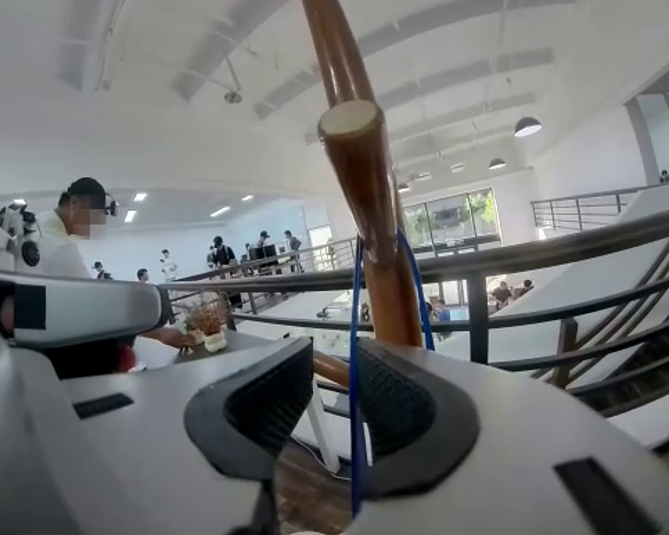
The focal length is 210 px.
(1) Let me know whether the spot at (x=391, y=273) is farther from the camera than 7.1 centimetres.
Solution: yes
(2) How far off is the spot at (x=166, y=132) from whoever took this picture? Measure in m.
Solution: around 2.287 metres
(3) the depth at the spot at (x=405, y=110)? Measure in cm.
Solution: around 361.8 centimetres
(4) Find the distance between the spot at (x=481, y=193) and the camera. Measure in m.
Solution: around 4.890 metres
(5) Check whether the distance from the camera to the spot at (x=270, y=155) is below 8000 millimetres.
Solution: yes
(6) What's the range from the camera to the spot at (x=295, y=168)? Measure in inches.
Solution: around 170.8 inches
